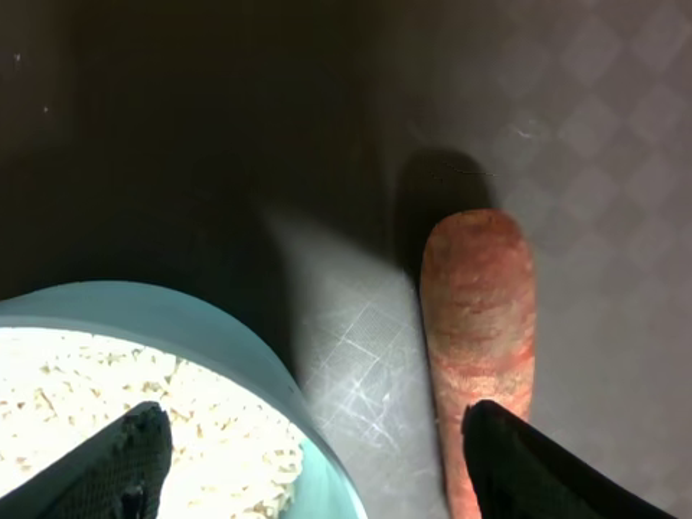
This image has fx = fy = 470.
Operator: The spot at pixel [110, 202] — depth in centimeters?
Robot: 10.8 cm
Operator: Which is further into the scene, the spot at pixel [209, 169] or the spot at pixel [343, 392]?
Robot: The spot at pixel [343, 392]
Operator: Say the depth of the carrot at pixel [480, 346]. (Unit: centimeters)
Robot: 10.8 cm
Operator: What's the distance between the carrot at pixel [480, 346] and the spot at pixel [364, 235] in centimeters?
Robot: 3.9 cm
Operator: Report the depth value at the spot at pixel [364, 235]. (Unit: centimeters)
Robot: 12.1 cm
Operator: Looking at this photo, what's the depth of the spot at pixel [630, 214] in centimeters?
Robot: 13.1 cm
